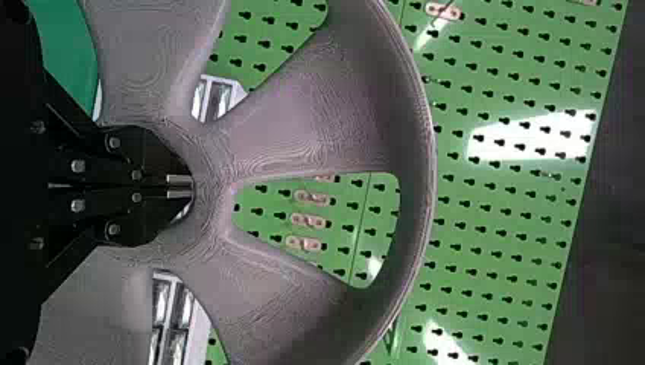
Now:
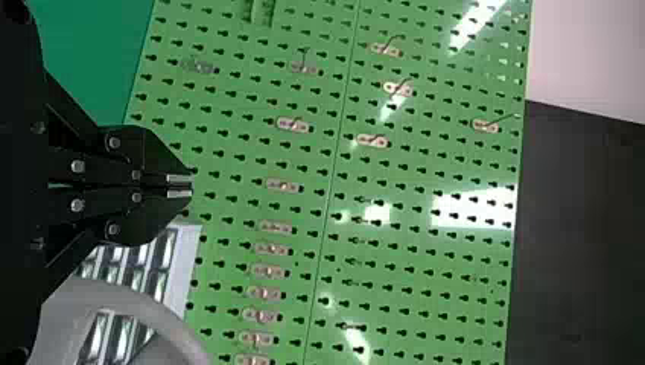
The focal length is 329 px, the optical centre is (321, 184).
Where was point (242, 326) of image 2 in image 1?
[289, 231]
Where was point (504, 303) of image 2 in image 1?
[568, 223]
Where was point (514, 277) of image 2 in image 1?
[579, 200]
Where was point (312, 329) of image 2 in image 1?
[362, 237]
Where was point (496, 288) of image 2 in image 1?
[561, 207]
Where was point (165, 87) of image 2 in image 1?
out of view
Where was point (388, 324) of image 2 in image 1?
[442, 237]
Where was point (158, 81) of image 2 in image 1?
out of view
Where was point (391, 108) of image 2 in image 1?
out of view
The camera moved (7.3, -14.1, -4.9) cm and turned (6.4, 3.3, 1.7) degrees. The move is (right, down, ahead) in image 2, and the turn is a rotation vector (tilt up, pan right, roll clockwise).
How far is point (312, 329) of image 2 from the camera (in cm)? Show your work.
Same point in image 1: (362, 237)
Lens distortion: small
Corrected for the turn = (362, 237) rotated by (-6.4, -3.3, -1.7) degrees = (346, 274)
Parallax in y = 274 - 329 = -55 px
Pixels from centre = 274 - 184 = 90 px
Depth = (focal length · move down - pixels from centre · move ahead) / parallax = (329 · (-14.1) - 90 · (-4.9)) / (-55) = (-4638.9 - (-441)) / (-55) = -4197.9 / (-55) = 76.3 cm
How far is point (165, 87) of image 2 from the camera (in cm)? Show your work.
Same point in image 1: out of view, so can't triangulate
Estimated depth ≈ 77.0 cm
